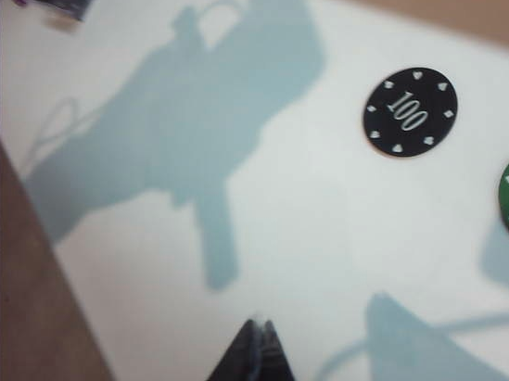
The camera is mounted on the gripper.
Query: how far do my fingers have to go to hit the black chip @ <411, 111>, each way
Use centimetres.
Result: Right 5.3 centimetres, then up 0.8 centimetres, then forward 9.5 centimetres
